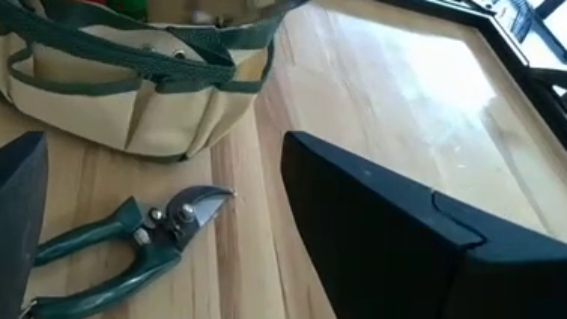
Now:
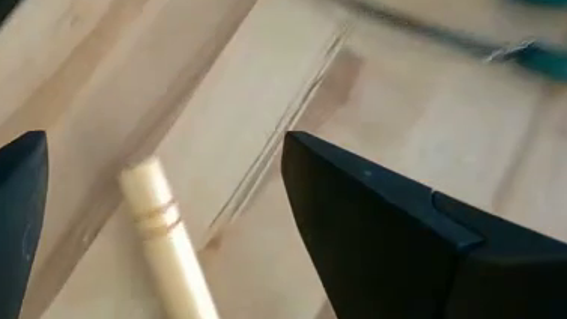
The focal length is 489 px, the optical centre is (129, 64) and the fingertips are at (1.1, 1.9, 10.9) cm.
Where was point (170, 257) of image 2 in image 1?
out of view
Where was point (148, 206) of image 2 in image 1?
out of view
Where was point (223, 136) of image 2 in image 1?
out of view
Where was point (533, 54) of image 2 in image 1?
[40, 311]
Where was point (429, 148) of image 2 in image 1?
out of view
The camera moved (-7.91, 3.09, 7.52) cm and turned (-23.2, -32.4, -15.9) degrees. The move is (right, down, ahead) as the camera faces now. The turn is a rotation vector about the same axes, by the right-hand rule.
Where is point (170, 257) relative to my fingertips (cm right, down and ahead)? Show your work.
In image 1: out of view, so can't triangulate
Depth ≈ 18.0 cm
Right of the camera = (x − centre x) × depth ÷ focal length = (170 − 129) × 18.0 ÷ 489 = 1.5 cm
Down from the camera = (y − centre y) × depth ÷ focal length = (257 − 64) × 18.0 ÷ 489 = 7.1 cm
From the fingertips = (right, down, depth) − fingertips = (1.5, 7.1, 18.0) − (1.1, 1.9, 10.9) = (0.4, 5.2, 7.1) cm
Between the fingers? no
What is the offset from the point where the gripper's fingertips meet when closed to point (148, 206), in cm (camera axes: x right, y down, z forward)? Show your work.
In image 1: out of view, so can't triangulate
Depth ≈ 18.4 cm
Right of the camera = (x − centre x) × depth ÷ focal length = (148 − 129) × 18.4 ÷ 489 = 0.7 cm
Down from the camera = (y − centre y) × depth ÷ focal length = (206 − 64) × 18.4 ÷ 489 = 5.3 cm
From the fingertips = (right, down, depth) − fingertips = (0.7, 5.3, 18.4) − (1.1, 1.9, 10.9) = (-0.4, 3.4, 7.5) cm
Between the fingers? no
